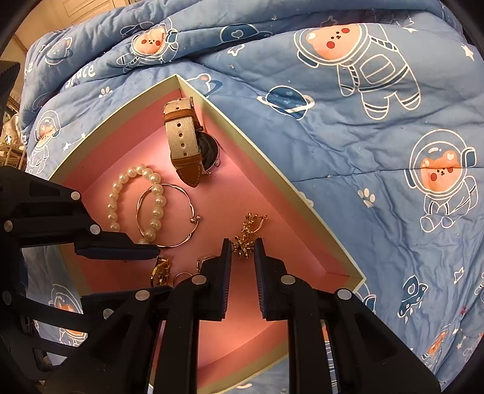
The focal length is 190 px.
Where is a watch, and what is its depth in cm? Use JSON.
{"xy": [188, 142], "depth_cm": 9.9}
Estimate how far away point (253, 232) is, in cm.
13.4
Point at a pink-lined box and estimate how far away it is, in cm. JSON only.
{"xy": [287, 215], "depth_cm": 12.6}
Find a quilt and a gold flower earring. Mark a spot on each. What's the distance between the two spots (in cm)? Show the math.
Quilt: pixel (377, 151), depth ≈ 13.0 cm
Gold flower earring: pixel (242, 247), depth ≈ 13.2 cm
Offset across the image ≈ 14.4 cm
Depth offset = 13.2 − 13.0 = 0.2 cm
Distance = √(offset across the image² + depth offset²) = √(14.4² + 0.2²) = 14.4 cm
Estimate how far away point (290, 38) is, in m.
0.12
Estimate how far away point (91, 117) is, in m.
0.15
